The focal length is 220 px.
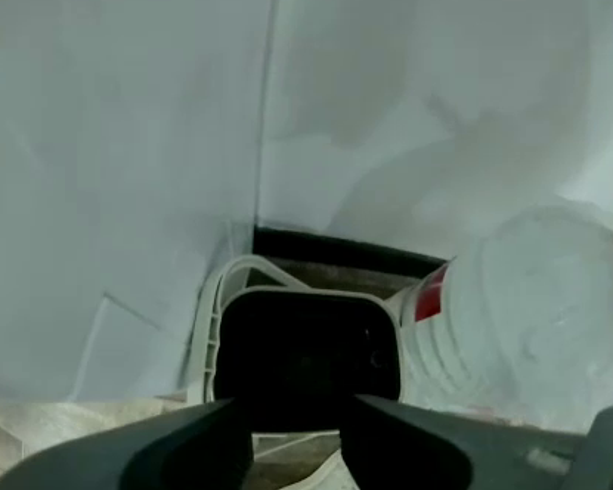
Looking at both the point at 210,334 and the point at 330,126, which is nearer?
the point at 210,334

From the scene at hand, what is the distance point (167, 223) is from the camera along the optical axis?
99 mm

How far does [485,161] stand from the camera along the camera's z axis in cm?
28.1

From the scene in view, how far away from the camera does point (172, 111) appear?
8.1 centimetres

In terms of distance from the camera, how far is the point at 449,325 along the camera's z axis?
0.234 metres

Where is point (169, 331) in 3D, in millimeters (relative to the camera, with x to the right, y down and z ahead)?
(-82, 49, 112)

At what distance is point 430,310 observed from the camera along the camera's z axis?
275 millimetres

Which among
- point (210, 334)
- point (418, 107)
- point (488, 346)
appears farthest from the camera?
point (418, 107)

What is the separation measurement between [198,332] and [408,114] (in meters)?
0.319

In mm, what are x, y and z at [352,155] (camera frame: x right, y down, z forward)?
(64, -125, 307)

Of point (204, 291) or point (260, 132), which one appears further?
point (260, 132)

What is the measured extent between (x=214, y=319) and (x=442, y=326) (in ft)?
0.856

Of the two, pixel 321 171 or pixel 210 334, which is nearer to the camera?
pixel 210 334

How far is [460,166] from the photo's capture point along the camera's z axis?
11.68 inches

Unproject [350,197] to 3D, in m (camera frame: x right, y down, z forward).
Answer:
(0.073, -0.080, 0.369)

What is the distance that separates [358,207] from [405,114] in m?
0.169

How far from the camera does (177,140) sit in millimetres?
93

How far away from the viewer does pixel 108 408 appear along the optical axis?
0.850 ft

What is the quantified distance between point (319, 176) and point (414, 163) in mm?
138

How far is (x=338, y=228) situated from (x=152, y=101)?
38.7 centimetres

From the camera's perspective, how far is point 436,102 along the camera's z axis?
0.231 m

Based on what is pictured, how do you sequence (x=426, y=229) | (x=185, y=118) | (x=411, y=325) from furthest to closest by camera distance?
1. (x=426, y=229)
2. (x=411, y=325)
3. (x=185, y=118)

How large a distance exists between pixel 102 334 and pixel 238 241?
0.740 ft
